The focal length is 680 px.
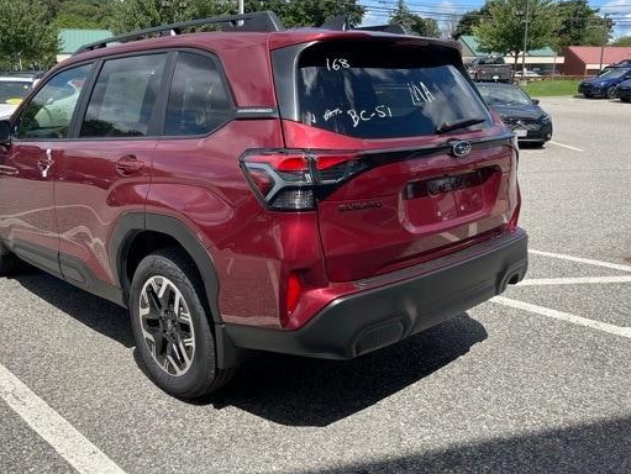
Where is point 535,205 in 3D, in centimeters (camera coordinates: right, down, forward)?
(284, -41, 892)

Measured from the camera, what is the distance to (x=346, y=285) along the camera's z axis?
9.57ft

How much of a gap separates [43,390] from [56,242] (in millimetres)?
1071

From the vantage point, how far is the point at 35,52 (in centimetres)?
3956

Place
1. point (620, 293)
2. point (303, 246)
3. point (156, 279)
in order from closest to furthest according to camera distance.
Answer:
point (303, 246) → point (156, 279) → point (620, 293)

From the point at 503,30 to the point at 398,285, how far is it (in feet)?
177

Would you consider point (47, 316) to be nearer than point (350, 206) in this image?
No

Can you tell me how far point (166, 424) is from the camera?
10.9 ft

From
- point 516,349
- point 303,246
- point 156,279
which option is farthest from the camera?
point 516,349

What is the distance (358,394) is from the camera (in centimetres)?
366

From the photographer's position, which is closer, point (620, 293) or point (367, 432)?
point (367, 432)

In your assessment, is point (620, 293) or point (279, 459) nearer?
point (279, 459)

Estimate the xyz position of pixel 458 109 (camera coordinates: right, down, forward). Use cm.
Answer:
(77, -68, 366)

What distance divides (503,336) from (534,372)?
21.6 inches

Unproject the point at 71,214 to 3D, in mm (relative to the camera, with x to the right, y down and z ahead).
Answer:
(-1488, -139, 4070)

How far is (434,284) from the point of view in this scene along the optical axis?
3.21 metres

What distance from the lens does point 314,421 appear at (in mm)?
3379

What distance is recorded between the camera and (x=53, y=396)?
11.7ft

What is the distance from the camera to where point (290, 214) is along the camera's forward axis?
2794mm

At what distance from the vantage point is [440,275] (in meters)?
3.24

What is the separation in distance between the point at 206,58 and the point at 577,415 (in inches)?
99.4

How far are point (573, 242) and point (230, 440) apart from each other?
4907mm

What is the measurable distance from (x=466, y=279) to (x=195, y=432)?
1514 mm
